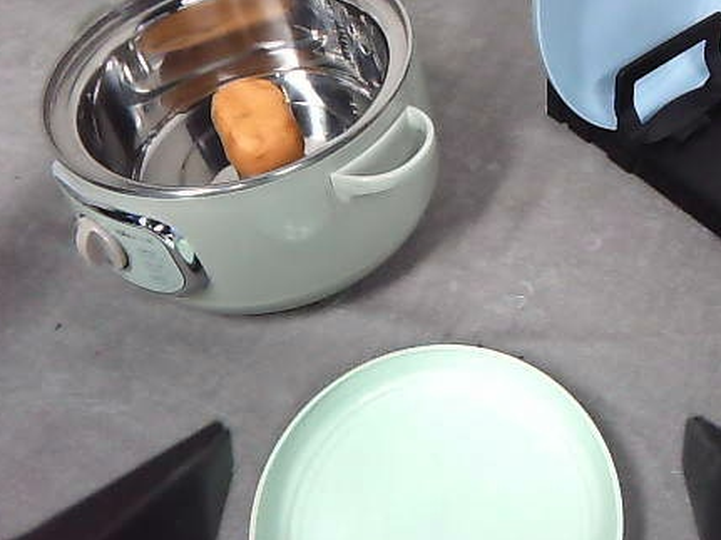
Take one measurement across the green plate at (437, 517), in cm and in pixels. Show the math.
Physical span ≈ 20.1 cm
Edges: (255, 505), (621, 505)
Span in pixels = 621 − 255 = 366 px
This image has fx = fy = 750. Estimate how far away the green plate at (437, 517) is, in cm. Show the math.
Distance from the camera = focal length × physical span / span in pixels = 750 × 20.1 / 366 = 41.2 cm
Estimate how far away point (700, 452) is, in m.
0.12
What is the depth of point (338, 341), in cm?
51.1
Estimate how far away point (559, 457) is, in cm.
43.6
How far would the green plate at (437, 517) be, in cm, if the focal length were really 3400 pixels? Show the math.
Distance from the camera = focal length × physical span / span in pixels = 3400 × 20.1 / 366 = 186.7 cm
